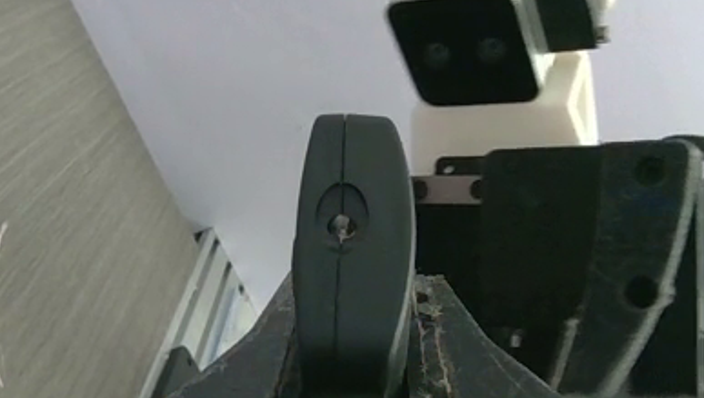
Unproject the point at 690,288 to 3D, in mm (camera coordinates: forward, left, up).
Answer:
(194, -85, -22)

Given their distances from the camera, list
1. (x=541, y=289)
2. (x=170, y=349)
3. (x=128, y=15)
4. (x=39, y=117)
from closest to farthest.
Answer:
(x=541, y=289) → (x=39, y=117) → (x=170, y=349) → (x=128, y=15)

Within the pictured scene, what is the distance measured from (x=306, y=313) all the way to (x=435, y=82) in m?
0.170

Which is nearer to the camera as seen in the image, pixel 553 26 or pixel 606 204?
pixel 606 204

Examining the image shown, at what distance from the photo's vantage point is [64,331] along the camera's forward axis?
501mm

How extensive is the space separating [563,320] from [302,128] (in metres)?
0.590

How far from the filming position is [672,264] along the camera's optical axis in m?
0.182

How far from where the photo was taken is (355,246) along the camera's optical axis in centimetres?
8.8

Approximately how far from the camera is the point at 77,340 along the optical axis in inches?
20.05

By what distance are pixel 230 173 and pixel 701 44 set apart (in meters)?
0.485

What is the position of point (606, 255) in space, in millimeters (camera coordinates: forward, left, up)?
(188, -62, -14)

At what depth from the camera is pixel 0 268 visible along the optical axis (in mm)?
461

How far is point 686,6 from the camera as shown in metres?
0.740

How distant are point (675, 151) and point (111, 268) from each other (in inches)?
18.90

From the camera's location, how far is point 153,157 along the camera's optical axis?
0.770 m

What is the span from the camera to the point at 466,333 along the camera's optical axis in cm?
10.8

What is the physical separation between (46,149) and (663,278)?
480 mm

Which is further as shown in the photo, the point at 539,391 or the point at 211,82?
the point at 211,82

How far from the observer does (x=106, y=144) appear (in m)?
0.663

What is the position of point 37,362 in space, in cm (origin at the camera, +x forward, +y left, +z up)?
(46.2, 18.1, -9.4)

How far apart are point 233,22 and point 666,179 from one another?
606mm

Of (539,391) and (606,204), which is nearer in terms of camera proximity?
(539,391)

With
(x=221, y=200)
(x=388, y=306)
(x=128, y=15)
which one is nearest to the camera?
(x=388, y=306)
